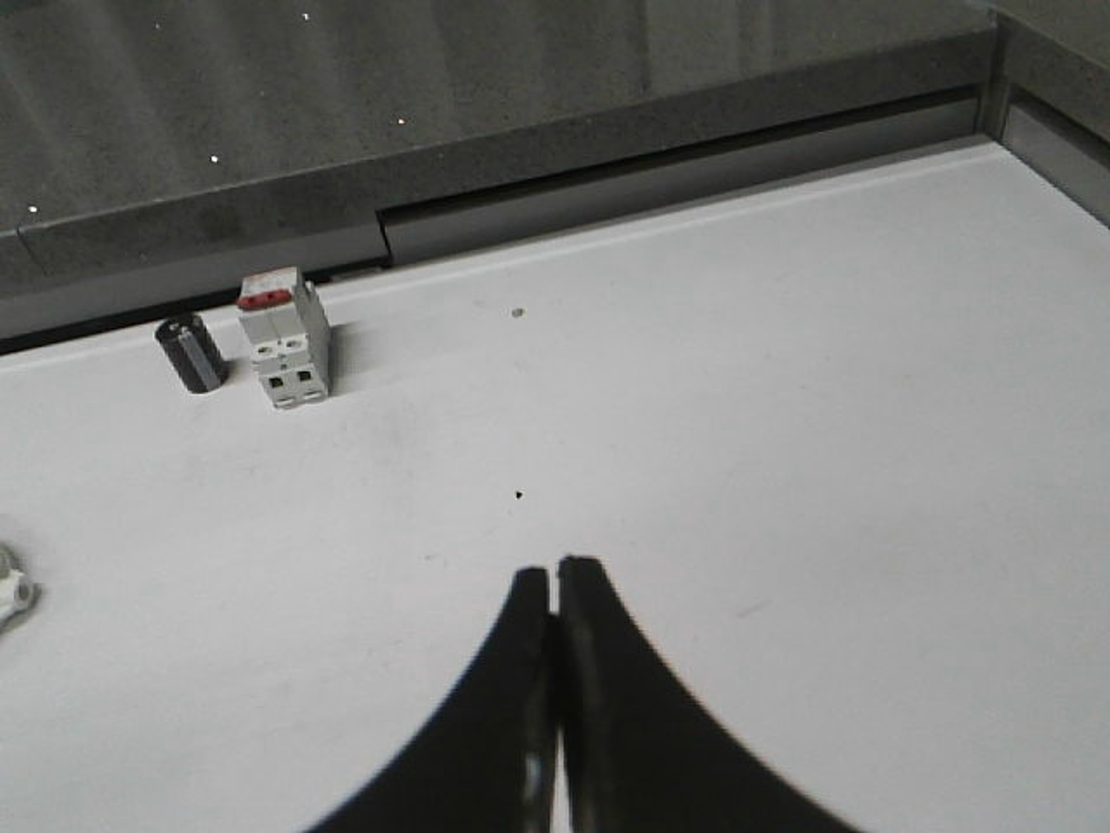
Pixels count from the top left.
1. How wide is the small dark cylinder, for grasping purposes?
1: 2.7 cm
2: 5.7 cm
3: 1.3 cm
1
